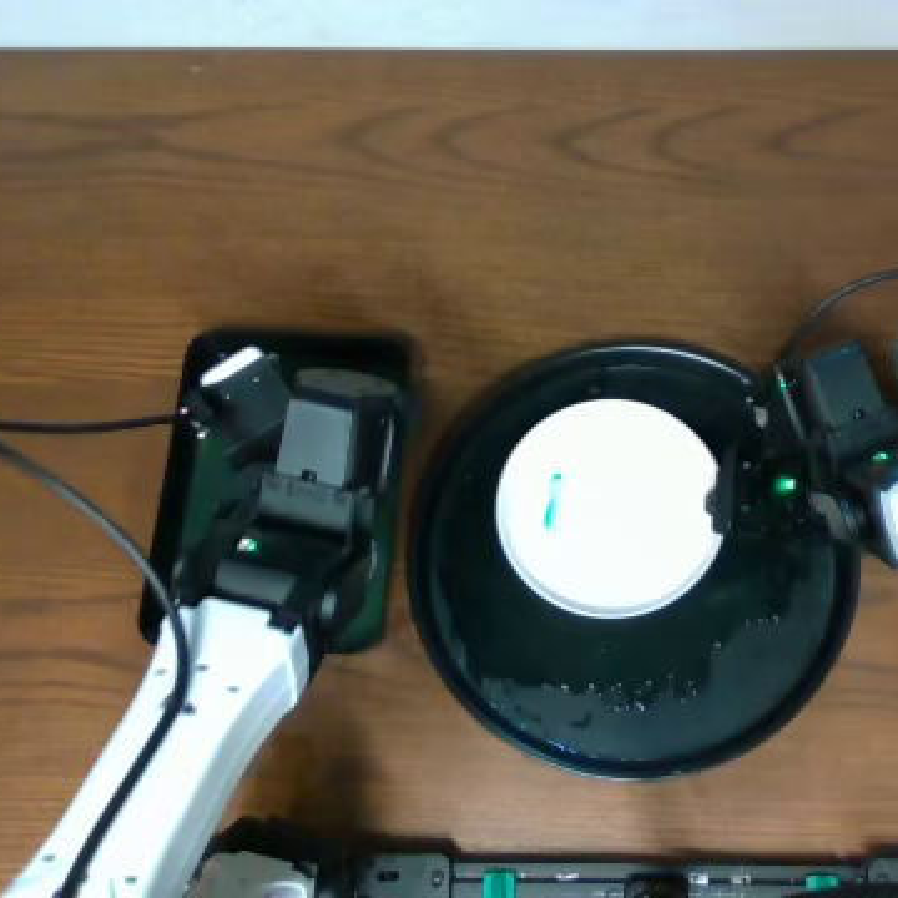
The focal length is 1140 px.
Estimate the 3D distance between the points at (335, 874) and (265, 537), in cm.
25.4
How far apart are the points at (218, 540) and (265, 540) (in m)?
0.023
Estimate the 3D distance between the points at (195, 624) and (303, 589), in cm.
5.2
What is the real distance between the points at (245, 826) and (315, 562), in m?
0.241
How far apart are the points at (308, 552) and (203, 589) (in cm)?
5.3
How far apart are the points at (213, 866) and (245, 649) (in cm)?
20.4
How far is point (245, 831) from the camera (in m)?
0.704
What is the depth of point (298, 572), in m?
0.564
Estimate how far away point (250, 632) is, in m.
0.537
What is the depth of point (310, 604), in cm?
55.6
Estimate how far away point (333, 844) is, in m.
0.714
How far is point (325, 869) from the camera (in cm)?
70.4
